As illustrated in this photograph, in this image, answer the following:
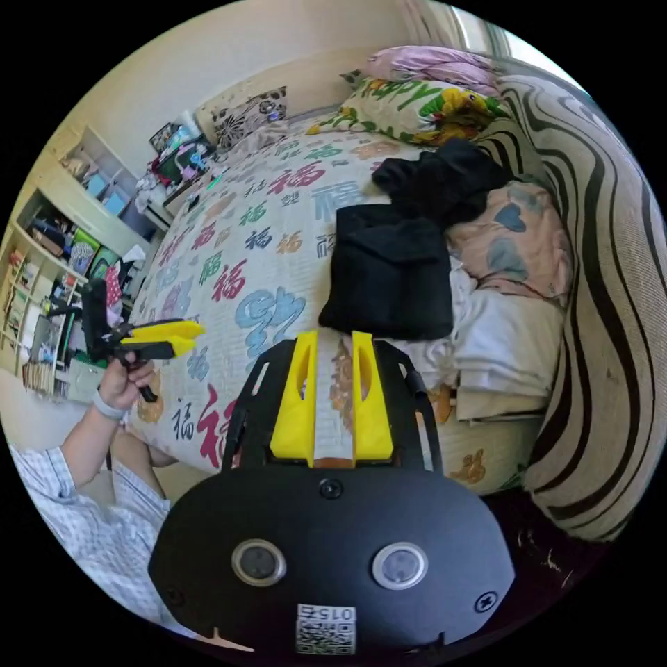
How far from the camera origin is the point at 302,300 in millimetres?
352

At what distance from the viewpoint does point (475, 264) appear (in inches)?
9.24

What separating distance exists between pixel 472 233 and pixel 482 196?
0.08 metres

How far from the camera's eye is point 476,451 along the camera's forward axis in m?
0.21

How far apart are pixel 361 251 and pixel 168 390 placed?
55.9cm

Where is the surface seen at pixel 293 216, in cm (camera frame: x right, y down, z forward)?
(-10.7, -31.2, 43.9)

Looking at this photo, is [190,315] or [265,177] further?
[265,177]

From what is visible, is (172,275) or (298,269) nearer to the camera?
(298,269)

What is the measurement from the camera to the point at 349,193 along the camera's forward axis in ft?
1.38

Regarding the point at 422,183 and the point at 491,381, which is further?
the point at 422,183

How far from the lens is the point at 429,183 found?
0.28 meters

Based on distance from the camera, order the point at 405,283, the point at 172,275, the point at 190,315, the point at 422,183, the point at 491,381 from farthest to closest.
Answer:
1. the point at 172,275
2. the point at 190,315
3. the point at 422,183
4. the point at 405,283
5. the point at 491,381

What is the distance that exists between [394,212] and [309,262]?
199 millimetres

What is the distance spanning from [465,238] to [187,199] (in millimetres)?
1587

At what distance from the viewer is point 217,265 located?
466 millimetres

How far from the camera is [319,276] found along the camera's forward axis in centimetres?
35.8

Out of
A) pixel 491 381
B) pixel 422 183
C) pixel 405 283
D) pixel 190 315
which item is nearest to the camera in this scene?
pixel 491 381

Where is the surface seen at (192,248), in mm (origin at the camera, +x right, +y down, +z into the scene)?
(-532, -334, 570)

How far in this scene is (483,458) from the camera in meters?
0.20

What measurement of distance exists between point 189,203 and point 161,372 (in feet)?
3.73

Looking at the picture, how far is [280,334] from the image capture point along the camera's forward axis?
0.34 metres

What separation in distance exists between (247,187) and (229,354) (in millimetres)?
722

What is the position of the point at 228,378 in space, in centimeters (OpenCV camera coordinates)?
(-20.7, 7.8, 34.2)
